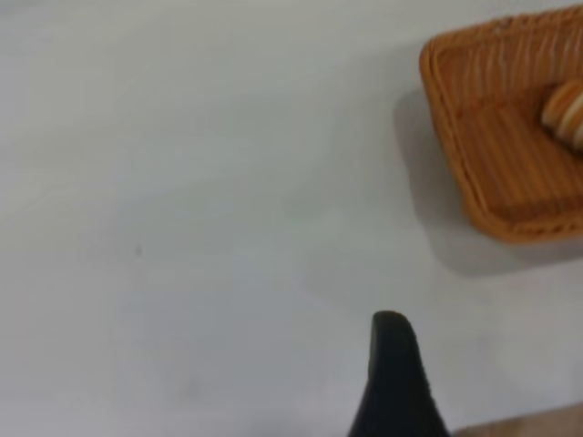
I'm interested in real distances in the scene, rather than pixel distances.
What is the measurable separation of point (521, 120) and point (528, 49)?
64 mm

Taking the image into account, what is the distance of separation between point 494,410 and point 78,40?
603mm

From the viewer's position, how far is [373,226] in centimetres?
50.7

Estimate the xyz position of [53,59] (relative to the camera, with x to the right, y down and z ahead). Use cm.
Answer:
(-25.0, -17.0, 57.7)

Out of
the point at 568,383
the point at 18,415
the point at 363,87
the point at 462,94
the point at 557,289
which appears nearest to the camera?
the point at 568,383

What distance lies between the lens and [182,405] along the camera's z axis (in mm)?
449

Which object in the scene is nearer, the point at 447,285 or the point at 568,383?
the point at 568,383

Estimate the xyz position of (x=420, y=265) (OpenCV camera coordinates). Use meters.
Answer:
(0.108, 0.036, 0.492)

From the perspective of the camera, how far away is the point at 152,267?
0.493 meters

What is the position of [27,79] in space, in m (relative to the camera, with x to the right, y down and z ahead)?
(-0.272, -0.147, 0.568)

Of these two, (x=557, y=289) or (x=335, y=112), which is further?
(x=335, y=112)

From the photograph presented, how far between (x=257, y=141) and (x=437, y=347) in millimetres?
444

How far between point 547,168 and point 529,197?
3.5cm

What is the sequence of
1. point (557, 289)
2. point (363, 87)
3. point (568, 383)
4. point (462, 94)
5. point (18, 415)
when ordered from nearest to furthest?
point (568, 383) < point (18, 415) < point (557, 289) < point (462, 94) < point (363, 87)

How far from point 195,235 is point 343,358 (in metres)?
0.171

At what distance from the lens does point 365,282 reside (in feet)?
1.595

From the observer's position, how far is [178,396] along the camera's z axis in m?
0.451

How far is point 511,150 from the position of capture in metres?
0.517

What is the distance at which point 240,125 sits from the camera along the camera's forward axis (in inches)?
21.60

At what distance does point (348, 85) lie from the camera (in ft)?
1.857

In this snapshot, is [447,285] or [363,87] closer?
[447,285]

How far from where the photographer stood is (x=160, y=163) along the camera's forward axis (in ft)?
1.747

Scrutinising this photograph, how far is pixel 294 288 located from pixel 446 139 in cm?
17.7
